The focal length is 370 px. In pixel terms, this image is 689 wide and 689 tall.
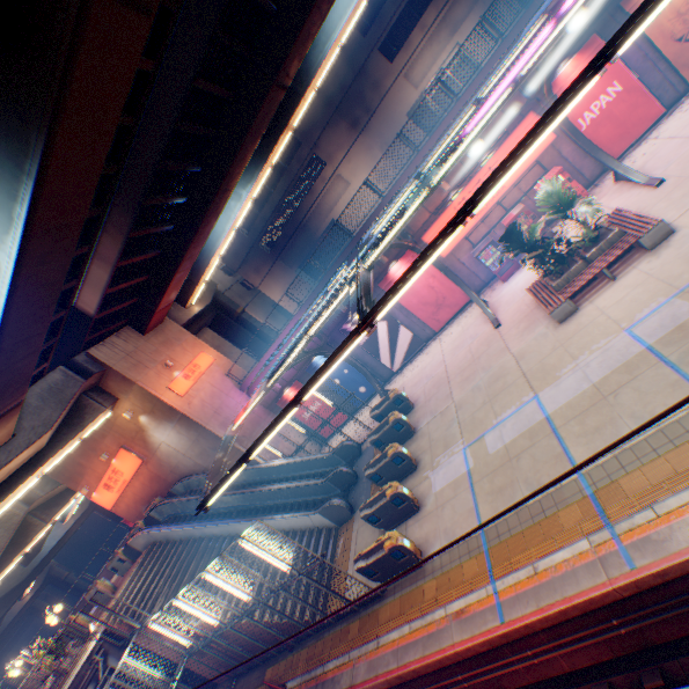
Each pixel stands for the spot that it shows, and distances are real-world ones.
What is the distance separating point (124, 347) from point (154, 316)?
2.50 m

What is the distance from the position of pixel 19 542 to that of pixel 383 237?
32.1 metres

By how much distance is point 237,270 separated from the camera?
4318cm

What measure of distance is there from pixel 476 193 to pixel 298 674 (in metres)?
16.0

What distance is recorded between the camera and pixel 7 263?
9.10m

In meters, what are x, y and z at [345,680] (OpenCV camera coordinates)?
(0.03, 10.06, 10.85)

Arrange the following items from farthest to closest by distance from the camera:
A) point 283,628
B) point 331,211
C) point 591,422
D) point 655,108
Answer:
point 331,211 > point 655,108 > point 283,628 > point 591,422

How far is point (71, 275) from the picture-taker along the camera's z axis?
49.5 feet

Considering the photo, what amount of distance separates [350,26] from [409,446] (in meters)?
21.9

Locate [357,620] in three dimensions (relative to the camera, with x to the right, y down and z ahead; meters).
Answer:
(0.41, 9.12, 12.05)

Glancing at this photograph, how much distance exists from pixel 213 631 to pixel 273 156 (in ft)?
81.1

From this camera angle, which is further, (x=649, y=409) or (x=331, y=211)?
(x=331, y=211)

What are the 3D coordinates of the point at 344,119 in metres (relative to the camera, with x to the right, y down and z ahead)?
(-0.04, -20.94, 35.16)

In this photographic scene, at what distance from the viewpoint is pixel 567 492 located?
889cm

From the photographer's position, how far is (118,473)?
78.0 feet

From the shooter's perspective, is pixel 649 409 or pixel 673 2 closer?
pixel 649 409

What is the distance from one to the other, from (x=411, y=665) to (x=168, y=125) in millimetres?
19402

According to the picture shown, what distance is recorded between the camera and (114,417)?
21.8m

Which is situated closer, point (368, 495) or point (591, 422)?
point (591, 422)

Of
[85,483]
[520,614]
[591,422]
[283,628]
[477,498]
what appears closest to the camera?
[520,614]

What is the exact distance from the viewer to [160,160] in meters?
15.0

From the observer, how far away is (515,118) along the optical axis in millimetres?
16437

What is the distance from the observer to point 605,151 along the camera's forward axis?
16.5 meters
